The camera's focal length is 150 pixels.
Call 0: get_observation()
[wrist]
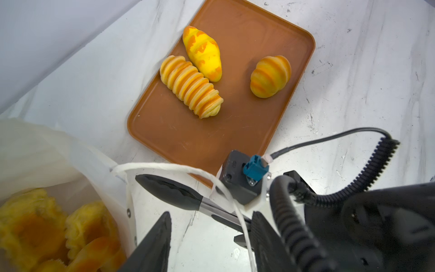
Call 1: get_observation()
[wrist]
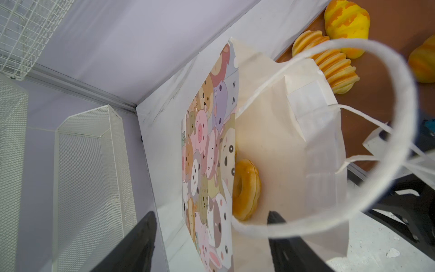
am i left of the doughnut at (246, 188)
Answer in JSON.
{"result": true}
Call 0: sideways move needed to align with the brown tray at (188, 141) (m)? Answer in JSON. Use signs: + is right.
{"right_m": -0.047}
